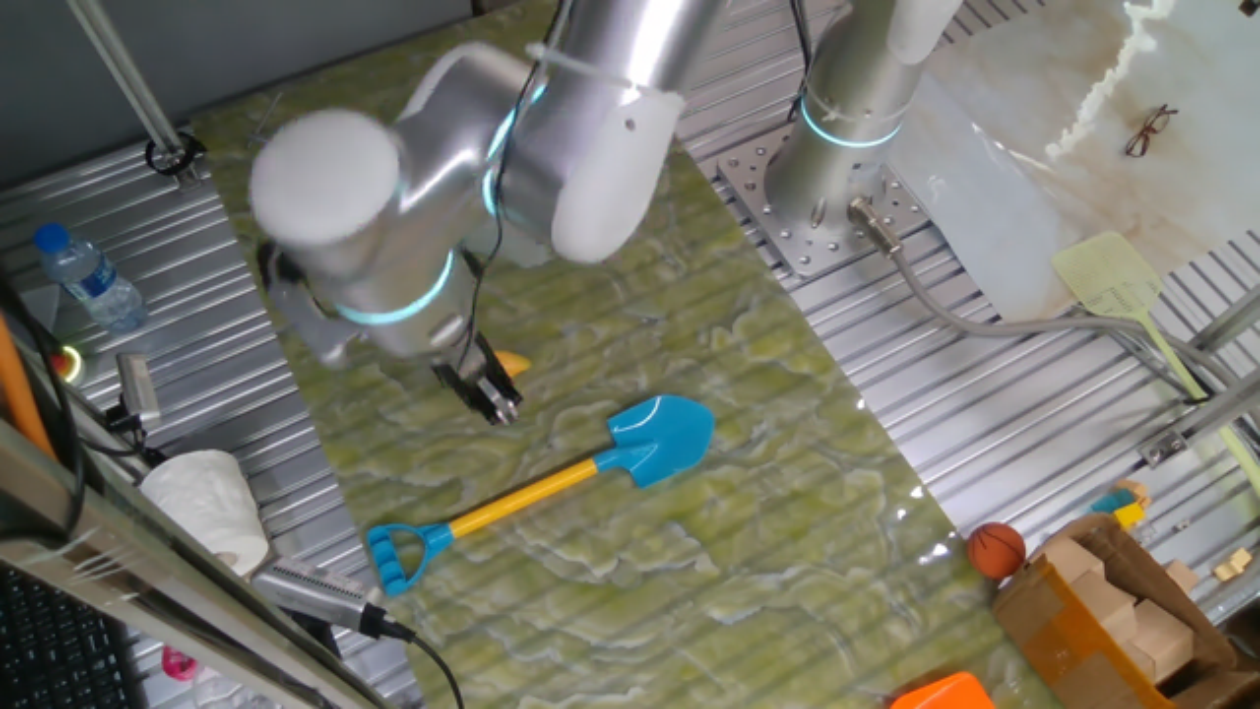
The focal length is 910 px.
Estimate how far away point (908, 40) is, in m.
0.928
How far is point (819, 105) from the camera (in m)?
1.059
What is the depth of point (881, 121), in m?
1.048
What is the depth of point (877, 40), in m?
0.945
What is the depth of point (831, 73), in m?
1.015
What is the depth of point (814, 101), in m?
1.066
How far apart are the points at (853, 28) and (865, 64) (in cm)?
4.0
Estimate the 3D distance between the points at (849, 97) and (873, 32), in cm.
9.2
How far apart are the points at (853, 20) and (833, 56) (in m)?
0.054
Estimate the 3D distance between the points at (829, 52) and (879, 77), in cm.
6.4
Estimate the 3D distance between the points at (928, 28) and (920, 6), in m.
0.049
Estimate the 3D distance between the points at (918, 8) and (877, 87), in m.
0.123
